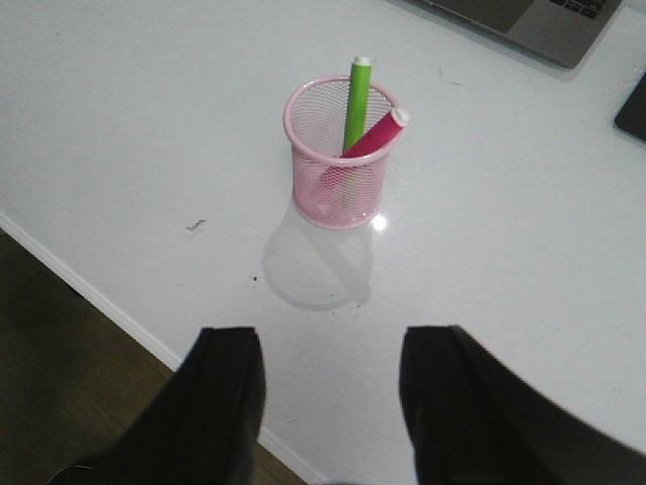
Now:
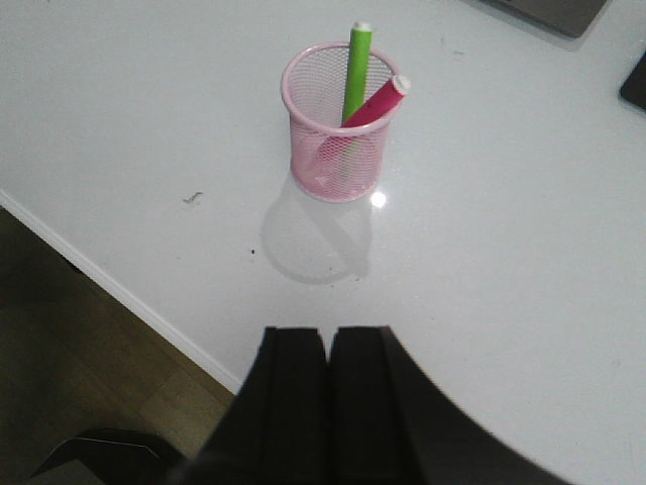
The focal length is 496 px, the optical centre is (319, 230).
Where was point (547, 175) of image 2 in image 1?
[545, 202]
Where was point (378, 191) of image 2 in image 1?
[378, 218]
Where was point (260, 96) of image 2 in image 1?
[263, 125]
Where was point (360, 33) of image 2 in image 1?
[360, 67]
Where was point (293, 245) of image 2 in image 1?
[294, 271]
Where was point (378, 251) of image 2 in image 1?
[378, 277]
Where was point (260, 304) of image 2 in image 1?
[262, 331]
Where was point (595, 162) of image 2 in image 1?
[592, 190]
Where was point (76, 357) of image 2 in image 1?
[75, 382]
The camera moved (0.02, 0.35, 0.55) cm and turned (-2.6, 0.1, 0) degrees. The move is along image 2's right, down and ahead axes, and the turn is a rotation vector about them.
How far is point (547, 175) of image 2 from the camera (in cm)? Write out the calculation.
Match in image 1: (545, 202)
Lens distortion: small
Without the rotation = (545, 202) rotated by (2.6, -0.1, 0) degrees = (545, 179)
Parallax in y = 179 - 175 = 4 px, too small to triangulate
Depth by eye ~ 44.8 cm
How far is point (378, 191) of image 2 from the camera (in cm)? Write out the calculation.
Match in image 1: (378, 218)
Lens distortion: small
Without the rotation = (378, 218) rotated by (2.6, -0.1, 0) degrees = (377, 195)
Parallax in y = 195 - 191 = 4 px, too small to triangulate
Depth by eye ~ 43.6 cm
